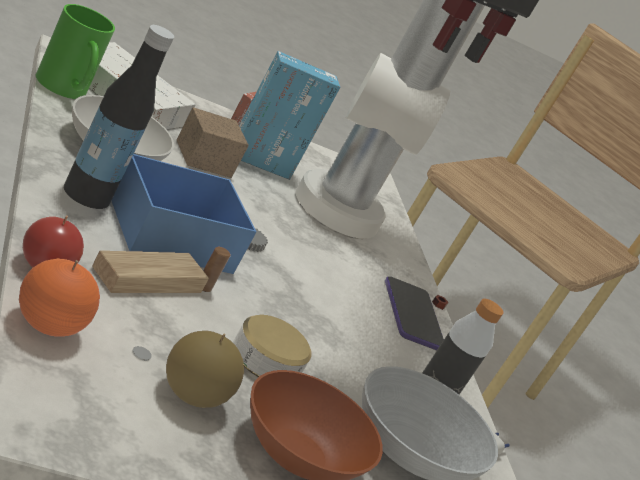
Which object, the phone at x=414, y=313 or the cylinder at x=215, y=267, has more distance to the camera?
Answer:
phone
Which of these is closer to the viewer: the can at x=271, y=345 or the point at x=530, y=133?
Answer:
can at x=271, y=345
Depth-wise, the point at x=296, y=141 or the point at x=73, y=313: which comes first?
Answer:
point at x=73, y=313
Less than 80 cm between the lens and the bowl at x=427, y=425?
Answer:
No.
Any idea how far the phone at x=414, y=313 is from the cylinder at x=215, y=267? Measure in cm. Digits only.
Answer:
34
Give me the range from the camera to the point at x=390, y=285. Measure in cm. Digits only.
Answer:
161
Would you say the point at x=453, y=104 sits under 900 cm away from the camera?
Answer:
Yes.
